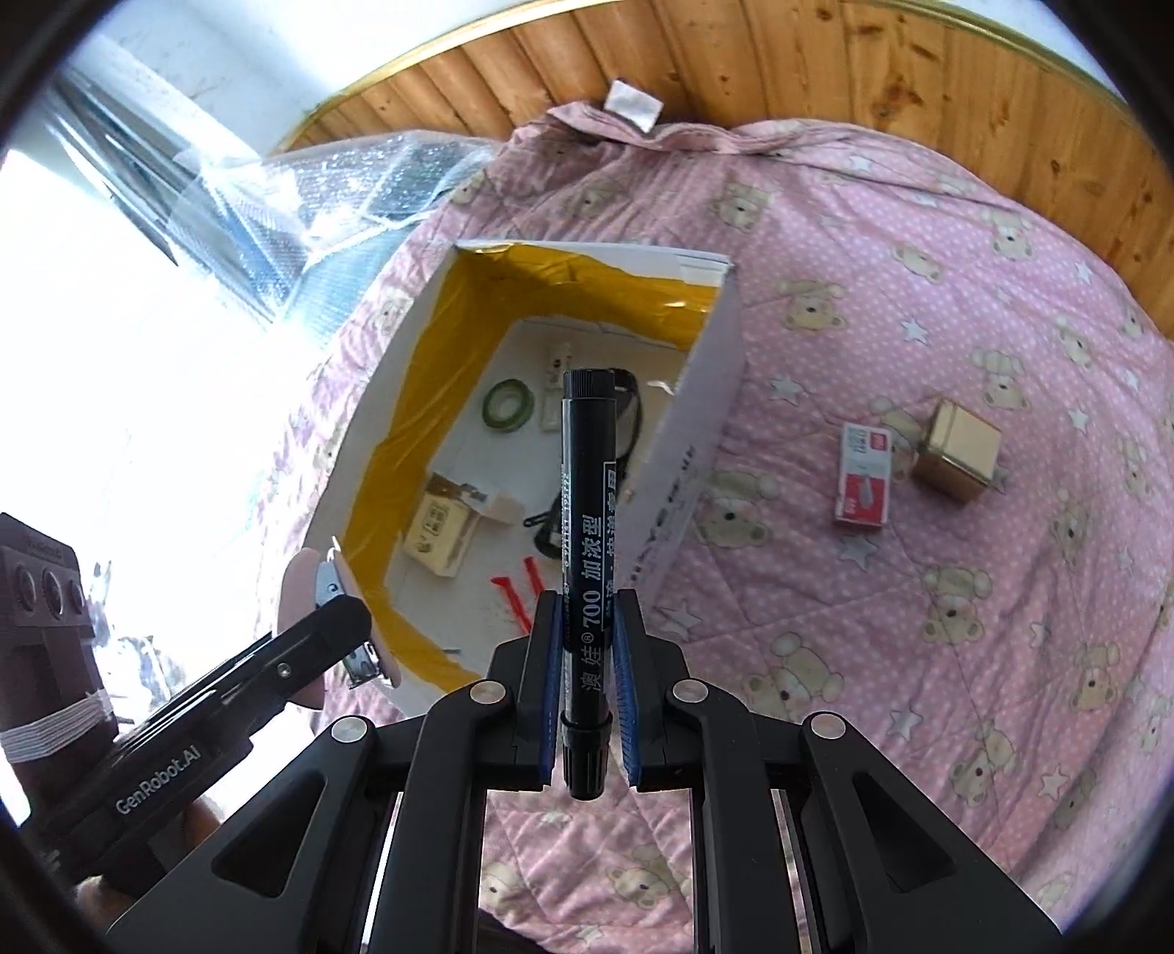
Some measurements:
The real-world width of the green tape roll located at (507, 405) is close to 49 mm.
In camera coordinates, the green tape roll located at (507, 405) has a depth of 392 mm.
